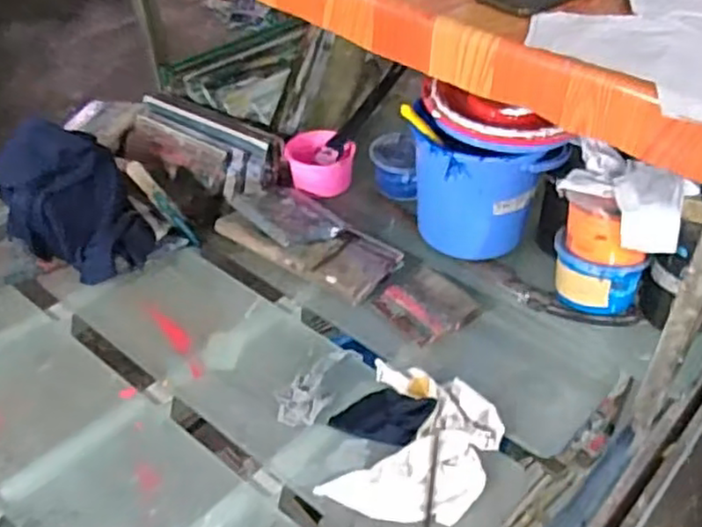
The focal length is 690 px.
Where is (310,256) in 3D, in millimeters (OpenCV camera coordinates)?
(-57, -8, 1024)

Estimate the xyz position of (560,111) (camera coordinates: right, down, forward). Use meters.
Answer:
(0.223, -0.160, 0.723)

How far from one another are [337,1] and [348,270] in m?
0.367

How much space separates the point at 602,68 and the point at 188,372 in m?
0.645

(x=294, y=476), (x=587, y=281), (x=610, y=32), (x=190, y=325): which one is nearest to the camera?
(x=610, y=32)

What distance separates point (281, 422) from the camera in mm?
873

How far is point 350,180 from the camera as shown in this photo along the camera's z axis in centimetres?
122.1

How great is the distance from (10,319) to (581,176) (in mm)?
836

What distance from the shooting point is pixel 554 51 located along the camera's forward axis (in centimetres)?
70.9

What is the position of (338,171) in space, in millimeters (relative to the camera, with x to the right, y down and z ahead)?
(-19, -156, 1201)

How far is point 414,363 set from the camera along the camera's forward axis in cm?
95.4

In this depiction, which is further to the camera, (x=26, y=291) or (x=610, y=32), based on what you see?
(x=26, y=291)

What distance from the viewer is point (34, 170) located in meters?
1.097

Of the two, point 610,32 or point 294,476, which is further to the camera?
point 294,476

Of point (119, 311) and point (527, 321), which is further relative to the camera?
point (119, 311)

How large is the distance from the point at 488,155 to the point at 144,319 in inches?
22.01

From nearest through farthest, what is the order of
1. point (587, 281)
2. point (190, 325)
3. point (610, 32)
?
point (610, 32), point (587, 281), point (190, 325)

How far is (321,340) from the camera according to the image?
0.994 m

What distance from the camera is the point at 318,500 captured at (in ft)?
2.586

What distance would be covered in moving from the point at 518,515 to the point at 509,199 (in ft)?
2.006

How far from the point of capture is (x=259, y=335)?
39.39 inches

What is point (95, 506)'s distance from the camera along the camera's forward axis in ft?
2.612

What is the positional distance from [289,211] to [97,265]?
29.7cm
